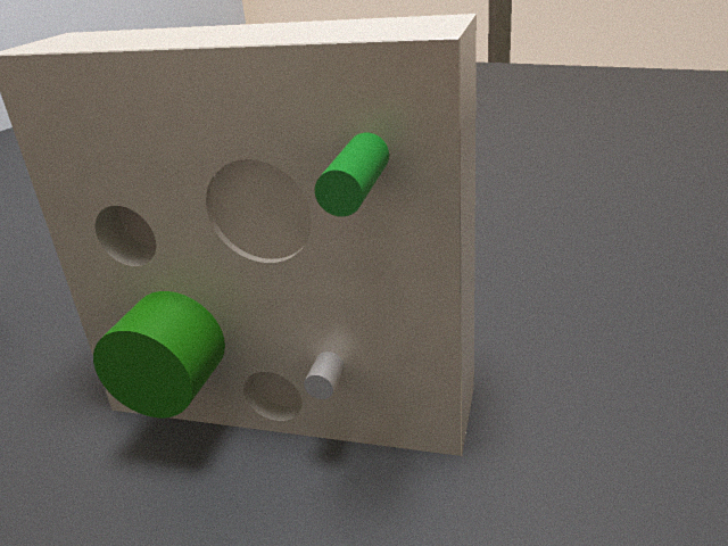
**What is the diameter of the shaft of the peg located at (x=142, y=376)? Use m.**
0.05 m

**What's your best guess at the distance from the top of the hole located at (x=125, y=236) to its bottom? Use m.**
0.02 m

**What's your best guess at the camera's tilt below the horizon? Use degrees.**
29 deg

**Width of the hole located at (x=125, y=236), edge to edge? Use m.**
0.03 m

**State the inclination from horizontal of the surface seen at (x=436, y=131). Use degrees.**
90 deg

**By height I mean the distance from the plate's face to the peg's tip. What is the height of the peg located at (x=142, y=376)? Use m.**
0.03 m

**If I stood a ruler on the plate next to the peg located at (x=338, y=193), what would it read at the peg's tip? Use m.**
0.04 m

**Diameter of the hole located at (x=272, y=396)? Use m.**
0.03 m

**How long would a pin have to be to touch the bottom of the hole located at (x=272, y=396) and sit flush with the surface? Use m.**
0.01 m

